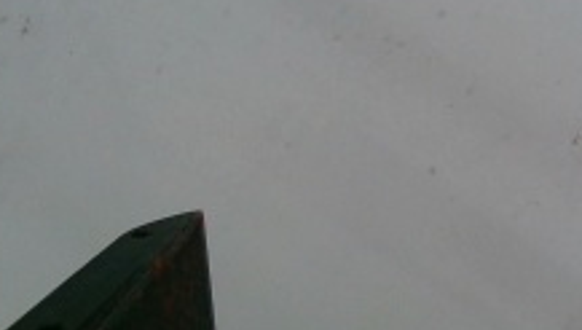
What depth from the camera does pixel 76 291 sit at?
7.8 cm

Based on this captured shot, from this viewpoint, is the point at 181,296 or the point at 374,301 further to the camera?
the point at 374,301

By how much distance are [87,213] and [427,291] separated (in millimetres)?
138

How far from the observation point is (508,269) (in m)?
0.202

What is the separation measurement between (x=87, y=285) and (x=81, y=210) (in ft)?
0.591

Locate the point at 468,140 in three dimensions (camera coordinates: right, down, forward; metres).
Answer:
(0.067, -0.009, 0.215)

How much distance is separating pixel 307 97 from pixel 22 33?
125 mm

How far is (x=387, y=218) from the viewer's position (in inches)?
8.56

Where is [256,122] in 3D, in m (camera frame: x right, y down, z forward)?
(-0.012, -0.017, 0.238)

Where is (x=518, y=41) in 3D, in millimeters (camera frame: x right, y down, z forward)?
(88, -48, 217)

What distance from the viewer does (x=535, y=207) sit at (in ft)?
0.669

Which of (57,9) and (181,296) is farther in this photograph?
(57,9)

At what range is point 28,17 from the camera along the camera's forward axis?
0.892 ft

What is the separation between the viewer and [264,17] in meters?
0.245

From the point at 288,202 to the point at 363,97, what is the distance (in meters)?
0.050

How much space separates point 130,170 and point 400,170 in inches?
4.26

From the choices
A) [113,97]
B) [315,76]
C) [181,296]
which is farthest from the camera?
[113,97]

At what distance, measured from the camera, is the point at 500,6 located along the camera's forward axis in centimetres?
22.1

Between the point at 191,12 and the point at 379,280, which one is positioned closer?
the point at 379,280

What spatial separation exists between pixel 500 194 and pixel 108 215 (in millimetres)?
153

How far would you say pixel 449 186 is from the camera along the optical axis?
0.214 meters

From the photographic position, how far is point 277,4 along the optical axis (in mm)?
245

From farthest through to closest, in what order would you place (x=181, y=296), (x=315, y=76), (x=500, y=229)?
(x=315, y=76), (x=500, y=229), (x=181, y=296)
